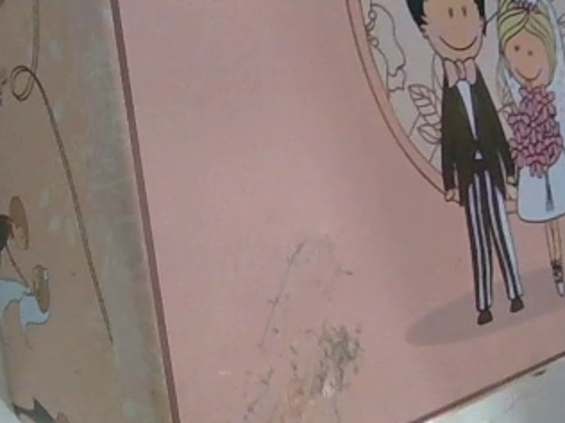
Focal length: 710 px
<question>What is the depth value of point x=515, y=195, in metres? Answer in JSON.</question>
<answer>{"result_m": 0.198}</answer>
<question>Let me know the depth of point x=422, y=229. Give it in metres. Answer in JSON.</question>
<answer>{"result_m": 0.172}</answer>
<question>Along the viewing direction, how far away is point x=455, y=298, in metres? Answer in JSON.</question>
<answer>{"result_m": 0.177}</answer>
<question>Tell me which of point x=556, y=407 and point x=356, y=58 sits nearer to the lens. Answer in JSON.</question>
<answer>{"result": "point x=356, y=58"}</answer>
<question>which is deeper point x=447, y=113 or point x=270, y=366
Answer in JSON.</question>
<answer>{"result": "point x=447, y=113"}</answer>
